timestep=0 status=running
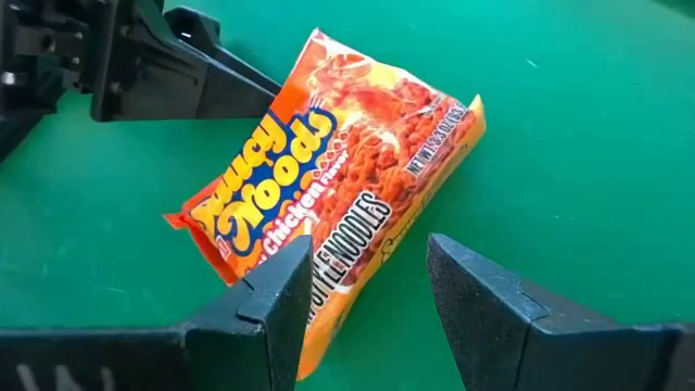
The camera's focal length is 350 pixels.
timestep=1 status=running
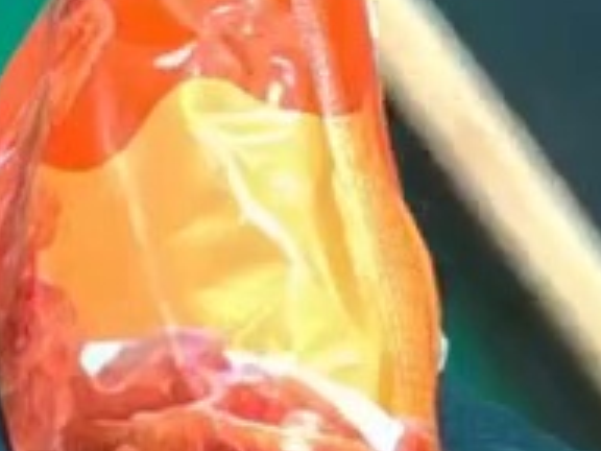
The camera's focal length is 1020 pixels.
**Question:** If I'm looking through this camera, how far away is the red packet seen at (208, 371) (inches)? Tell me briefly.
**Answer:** Somewhere near 2.9 inches.

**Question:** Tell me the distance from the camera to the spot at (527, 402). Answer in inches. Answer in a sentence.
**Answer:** The depth is 12.0 inches.

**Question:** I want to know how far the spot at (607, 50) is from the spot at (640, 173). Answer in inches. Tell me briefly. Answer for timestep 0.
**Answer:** Somewhere around 2.4 inches.

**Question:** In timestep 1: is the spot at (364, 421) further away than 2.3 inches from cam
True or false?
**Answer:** true

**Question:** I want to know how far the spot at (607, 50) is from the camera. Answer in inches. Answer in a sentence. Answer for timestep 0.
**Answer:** I'd estimate 6.3 inches.

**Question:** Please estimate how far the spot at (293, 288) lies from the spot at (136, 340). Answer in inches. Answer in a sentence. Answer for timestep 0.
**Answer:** They're about 1.8 inches apart.

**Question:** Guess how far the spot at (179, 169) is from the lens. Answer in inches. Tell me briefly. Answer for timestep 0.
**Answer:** Around 10.6 inches.

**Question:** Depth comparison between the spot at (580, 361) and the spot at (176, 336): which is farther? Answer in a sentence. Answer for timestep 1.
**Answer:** The spot at (580, 361) is further.

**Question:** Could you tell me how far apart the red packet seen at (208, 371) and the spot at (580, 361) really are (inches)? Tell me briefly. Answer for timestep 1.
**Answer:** About 9.7 inches apart.

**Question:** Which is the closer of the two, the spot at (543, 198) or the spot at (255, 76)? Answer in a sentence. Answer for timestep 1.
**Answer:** The spot at (255, 76) is closer.

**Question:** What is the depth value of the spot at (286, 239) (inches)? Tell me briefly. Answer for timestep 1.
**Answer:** 3.1 inches or so.

